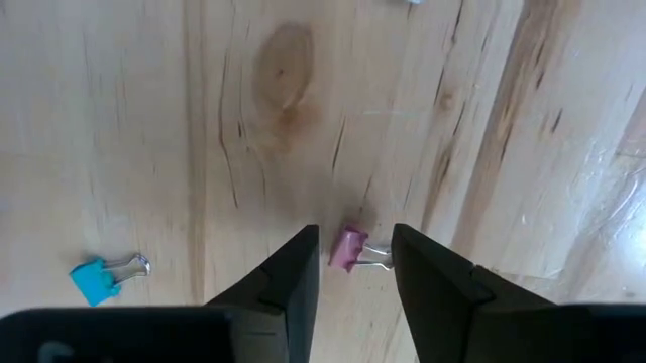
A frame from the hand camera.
[request] If the blue binder clip located at (97, 276) were nudged away from the picture's centre line, which way would it travel, left or right?
[reply] left
[request] Suppose the pink binder clip located at (350, 242) is moved to where the blue binder clip located at (97, 276) now sits. Which way does it go in the image, right or left?
[reply] left
